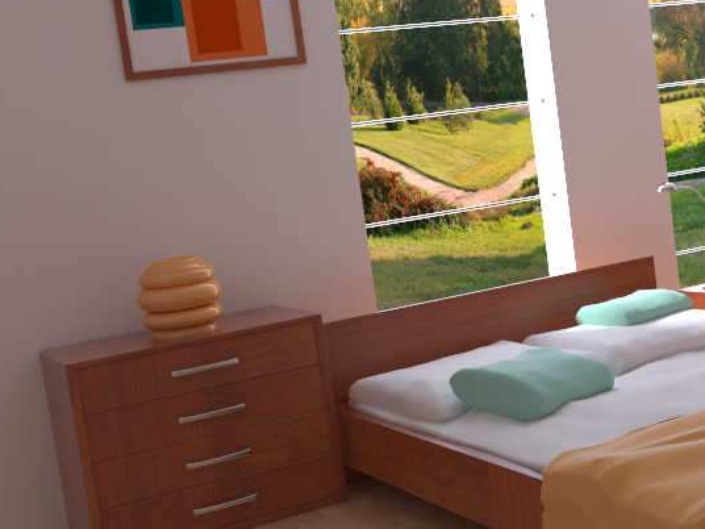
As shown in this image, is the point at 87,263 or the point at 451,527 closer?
the point at 451,527

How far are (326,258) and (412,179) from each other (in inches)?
99.8

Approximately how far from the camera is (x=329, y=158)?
4.16 meters

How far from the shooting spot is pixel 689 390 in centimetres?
329

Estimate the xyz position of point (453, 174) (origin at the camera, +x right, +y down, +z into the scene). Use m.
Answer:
(0.58, -0.52, 6.69)

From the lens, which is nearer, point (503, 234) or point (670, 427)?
point (670, 427)

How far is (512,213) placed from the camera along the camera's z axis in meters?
6.80

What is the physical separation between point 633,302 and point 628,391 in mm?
770

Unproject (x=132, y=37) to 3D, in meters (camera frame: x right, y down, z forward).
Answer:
(-0.72, -0.74, 3.84)

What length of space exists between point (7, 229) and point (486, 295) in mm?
1642

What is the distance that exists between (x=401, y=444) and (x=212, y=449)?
592 mm

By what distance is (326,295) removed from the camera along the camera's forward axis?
417 centimetres

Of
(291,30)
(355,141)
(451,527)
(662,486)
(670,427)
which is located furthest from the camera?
(355,141)

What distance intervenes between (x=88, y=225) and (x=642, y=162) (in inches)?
89.2

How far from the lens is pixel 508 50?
6731 millimetres

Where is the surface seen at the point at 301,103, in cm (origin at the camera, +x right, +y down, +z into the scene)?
(-18, -57, 411)

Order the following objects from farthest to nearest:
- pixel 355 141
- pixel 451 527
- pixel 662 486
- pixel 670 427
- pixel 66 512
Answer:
pixel 355 141 → pixel 66 512 → pixel 451 527 → pixel 670 427 → pixel 662 486

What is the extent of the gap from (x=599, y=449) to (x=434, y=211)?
3.95 metres

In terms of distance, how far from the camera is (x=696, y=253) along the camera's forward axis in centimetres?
700

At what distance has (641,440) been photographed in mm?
2797

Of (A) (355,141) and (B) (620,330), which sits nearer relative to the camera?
(B) (620,330)

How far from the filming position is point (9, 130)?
12.1 feet

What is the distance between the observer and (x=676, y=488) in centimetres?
243
